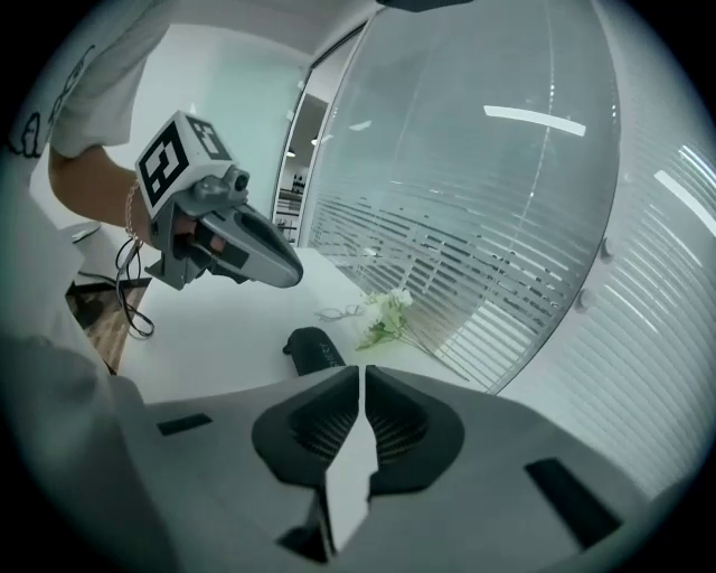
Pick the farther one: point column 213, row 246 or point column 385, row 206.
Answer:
Point column 385, row 206.
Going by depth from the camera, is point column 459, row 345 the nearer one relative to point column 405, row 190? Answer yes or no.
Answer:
Yes.
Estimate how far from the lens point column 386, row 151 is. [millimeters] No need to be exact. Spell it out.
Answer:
Four hundred fifty millimetres.
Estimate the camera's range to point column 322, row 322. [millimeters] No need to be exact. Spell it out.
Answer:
Three hundred sixty-five millimetres.
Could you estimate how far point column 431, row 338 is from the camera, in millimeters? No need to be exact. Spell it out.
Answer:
Four hundred eight millimetres.
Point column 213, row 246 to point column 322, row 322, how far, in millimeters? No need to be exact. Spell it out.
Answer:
Two hundred seventy-eight millimetres.
